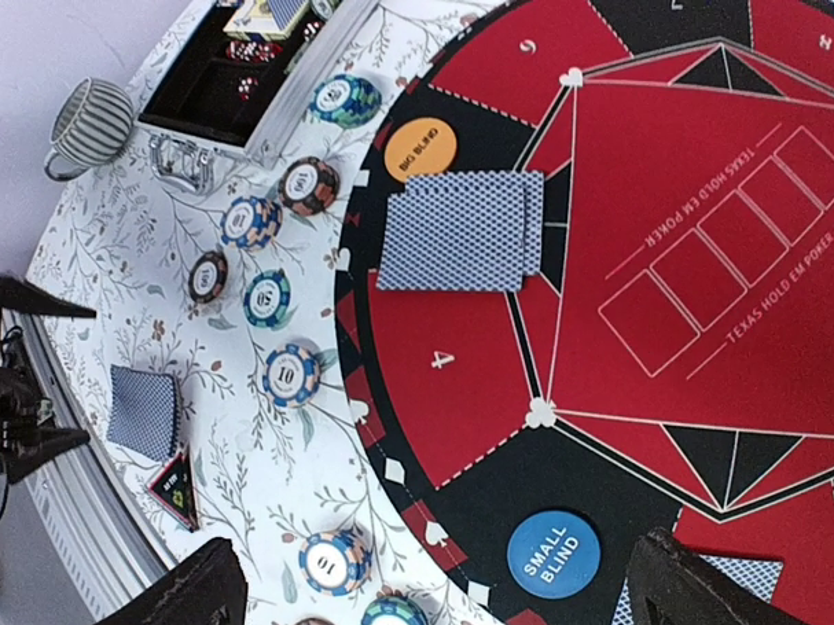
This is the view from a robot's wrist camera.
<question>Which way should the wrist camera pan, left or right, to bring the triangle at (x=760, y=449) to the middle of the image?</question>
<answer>right</answer>
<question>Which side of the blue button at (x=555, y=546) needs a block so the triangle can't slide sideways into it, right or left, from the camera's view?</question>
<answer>right</answer>
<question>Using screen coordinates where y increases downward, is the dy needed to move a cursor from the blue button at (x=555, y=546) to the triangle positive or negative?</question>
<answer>negative</answer>
